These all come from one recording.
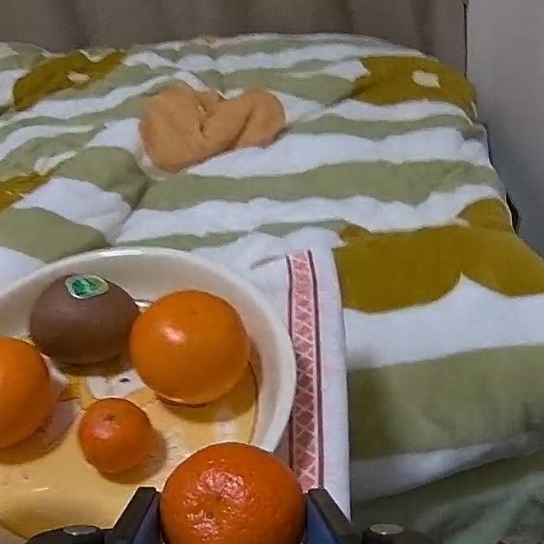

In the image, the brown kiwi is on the left.
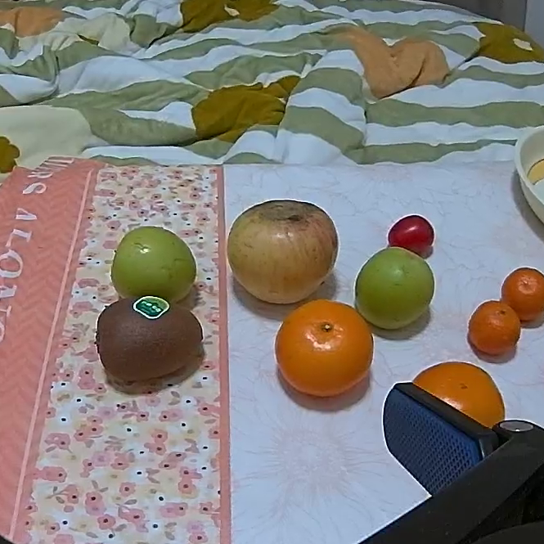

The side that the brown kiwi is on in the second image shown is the left.
